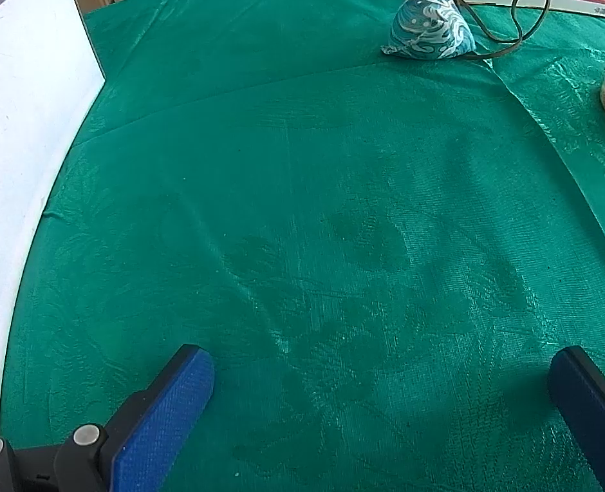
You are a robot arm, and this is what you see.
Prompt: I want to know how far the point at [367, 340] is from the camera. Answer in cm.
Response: approximately 11.6 centimeters

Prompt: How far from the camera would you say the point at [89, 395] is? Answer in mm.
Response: approximately 118 millimeters

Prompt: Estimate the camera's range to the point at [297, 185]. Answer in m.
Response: approximately 0.156 meters

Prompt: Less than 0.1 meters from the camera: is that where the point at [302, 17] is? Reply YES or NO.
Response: NO

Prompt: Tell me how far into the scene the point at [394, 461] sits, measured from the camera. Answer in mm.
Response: approximately 94 millimeters

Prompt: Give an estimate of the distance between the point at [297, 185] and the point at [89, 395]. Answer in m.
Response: approximately 0.112 meters

